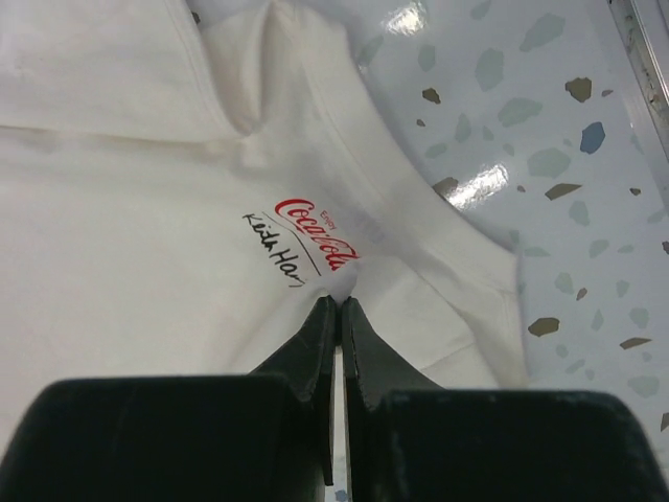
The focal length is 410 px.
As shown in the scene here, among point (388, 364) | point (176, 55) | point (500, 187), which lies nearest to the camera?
point (388, 364)

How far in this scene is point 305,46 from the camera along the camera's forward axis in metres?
0.200

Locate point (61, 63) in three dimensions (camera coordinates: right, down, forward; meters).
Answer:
(-0.148, -0.102, 0.213)

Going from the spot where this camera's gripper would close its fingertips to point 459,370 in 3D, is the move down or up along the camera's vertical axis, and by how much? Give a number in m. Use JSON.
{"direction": "down", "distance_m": 0.056}

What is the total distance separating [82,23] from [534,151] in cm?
24.2

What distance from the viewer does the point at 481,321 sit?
25.6 centimetres

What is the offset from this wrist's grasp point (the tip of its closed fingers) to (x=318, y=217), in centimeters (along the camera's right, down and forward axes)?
(-1.3, -4.1, 8.9)

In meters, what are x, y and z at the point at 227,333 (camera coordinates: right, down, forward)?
(-0.080, 0.052, 0.283)

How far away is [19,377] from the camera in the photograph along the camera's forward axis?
320mm

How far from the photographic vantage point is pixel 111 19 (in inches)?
8.03

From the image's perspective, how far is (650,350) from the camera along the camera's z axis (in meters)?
0.263

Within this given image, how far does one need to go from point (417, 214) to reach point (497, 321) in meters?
0.087

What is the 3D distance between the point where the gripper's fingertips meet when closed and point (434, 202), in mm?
108

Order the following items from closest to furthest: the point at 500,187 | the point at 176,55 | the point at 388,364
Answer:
the point at 388,364
the point at 176,55
the point at 500,187

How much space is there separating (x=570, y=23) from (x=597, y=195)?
0.089 meters

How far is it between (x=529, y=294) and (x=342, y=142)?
146 millimetres

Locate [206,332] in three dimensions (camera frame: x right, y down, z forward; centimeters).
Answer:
(-9.5, 5.2, 28.5)

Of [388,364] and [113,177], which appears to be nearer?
[388,364]

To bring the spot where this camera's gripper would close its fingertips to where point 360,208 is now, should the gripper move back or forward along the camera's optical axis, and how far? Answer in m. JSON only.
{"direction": "forward", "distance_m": 0.085}

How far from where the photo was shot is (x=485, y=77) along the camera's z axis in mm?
203

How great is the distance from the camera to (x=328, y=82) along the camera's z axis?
0.678ft

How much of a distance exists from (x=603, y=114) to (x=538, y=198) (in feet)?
0.166

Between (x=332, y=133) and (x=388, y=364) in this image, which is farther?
(x=332, y=133)

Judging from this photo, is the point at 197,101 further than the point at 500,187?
No

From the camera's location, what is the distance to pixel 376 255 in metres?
0.247

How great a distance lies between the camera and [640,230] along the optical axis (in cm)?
23.0
